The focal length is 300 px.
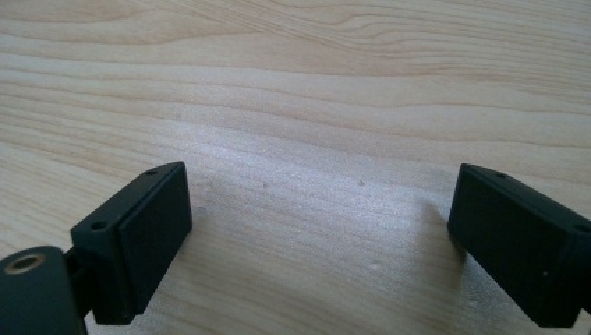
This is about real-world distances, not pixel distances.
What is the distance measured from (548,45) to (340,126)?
4.14 inches

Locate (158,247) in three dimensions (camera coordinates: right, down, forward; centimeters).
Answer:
(-3.1, 1.8, 6.8)

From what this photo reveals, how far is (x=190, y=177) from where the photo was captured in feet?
0.341

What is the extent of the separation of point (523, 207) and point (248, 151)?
8.1 cm

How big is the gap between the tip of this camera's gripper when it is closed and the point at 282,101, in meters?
0.038

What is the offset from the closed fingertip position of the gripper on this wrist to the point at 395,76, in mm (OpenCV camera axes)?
(33, -46, 12)

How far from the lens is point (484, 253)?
7.7cm

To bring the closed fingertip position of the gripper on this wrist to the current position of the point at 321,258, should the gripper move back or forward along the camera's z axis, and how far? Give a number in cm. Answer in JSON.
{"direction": "back", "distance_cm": 2.0}

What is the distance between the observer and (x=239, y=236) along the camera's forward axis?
0.095 meters

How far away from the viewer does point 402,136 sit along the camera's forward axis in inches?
4.41

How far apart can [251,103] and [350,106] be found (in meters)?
0.039

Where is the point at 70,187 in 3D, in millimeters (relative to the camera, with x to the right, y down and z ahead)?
(-76, 7, 103)

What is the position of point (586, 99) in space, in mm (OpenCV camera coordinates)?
(117, -27, 120)

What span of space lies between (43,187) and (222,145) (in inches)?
2.43

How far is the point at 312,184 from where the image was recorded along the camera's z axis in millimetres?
103

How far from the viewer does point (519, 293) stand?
0.068m

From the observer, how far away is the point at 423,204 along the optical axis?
0.329 feet

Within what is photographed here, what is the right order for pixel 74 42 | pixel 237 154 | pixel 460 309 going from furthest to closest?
pixel 74 42 → pixel 237 154 → pixel 460 309

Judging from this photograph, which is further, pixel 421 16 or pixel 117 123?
pixel 421 16

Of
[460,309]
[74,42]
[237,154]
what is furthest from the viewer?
[74,42]

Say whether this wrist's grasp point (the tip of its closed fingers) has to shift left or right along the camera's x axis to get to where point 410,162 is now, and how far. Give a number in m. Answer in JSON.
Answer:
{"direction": "right", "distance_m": 0.032}

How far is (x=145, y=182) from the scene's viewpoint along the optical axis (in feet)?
0.228

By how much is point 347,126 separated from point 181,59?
7.6cm

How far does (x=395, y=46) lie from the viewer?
0.434ft

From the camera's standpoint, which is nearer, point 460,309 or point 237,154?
point 460,309

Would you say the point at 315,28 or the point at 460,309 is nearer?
the point at 460,309

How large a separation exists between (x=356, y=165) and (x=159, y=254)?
68 mm
